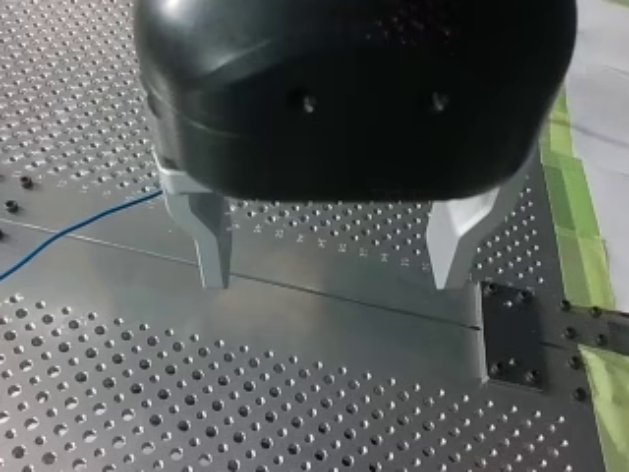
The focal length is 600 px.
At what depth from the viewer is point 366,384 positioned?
0.468m

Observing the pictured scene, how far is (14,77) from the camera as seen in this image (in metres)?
0.598

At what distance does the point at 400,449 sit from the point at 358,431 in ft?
0.107

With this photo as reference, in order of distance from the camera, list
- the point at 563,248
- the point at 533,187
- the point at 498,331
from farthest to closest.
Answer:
the point at 533,187 > the point at 563,248 > the point at 498,331

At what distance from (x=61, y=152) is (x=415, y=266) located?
34.5 cm

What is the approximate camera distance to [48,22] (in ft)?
2.183

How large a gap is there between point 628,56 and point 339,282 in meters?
0.650

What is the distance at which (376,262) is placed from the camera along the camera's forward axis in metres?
0.547

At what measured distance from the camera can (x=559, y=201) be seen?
0.655 meters

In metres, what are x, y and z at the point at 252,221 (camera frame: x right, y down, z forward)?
(-0.057, -0.014, 0.547)

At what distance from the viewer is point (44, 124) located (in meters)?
0.567

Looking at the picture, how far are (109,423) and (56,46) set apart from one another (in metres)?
0.432

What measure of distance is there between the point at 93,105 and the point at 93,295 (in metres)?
0.229

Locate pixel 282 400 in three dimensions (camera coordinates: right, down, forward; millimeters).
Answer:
(-24, 123, 444)

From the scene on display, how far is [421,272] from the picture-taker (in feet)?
1.808

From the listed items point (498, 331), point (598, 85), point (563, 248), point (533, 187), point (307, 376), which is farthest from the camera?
point (598, 85)

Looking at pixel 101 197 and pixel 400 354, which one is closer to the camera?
pixel 400 354

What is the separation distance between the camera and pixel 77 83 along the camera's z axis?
61.4 cm

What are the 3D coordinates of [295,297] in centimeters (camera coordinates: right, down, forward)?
(-1.6, 5.3, 50.4)

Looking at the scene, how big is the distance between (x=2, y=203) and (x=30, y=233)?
0.040m

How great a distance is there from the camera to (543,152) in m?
0.704

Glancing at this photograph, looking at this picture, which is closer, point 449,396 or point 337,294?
point 449,396

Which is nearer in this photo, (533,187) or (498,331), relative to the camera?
(498,331)
